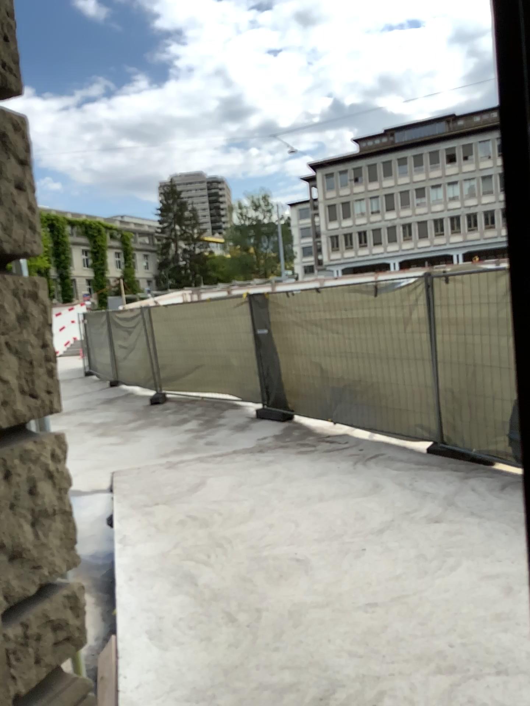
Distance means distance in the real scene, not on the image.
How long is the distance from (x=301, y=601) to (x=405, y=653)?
70 cm

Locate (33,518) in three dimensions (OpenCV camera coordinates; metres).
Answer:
(-0.70, 0.51, 1.76)

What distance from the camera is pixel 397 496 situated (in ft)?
15.3

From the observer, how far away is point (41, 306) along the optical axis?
1.82 metres

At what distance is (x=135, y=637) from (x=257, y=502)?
2106 millimetres

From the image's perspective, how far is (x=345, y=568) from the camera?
11.1 feet

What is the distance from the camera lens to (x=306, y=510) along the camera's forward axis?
14.8 ft

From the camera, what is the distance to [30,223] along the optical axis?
1.75 metres

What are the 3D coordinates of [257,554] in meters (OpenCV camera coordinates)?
(-0.06, 1.30, 3.71)

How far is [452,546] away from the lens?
11.7ft

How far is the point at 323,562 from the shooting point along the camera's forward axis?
3.48 m

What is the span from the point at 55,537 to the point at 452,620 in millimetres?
1856

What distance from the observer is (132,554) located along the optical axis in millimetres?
3979

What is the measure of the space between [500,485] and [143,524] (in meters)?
2.91

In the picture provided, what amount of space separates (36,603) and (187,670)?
3.16ft

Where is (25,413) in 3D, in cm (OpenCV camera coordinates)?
(-73, 19, 176)

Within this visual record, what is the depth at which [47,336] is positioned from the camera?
1.82 m
